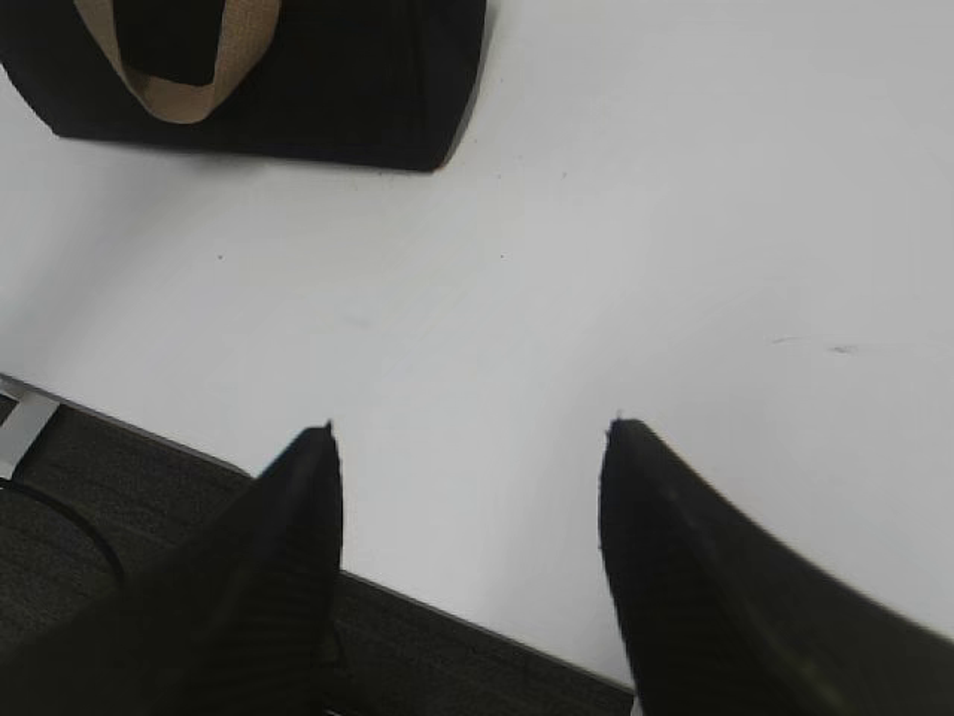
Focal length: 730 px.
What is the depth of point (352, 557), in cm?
31.3
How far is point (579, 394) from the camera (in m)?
0.341
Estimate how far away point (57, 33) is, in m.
0.376
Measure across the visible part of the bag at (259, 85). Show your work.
True size ≈ 25.5 cm
Opposite edges: (14, 85), (473, 85)
Size in pixels = 473 - 14 = 459 px
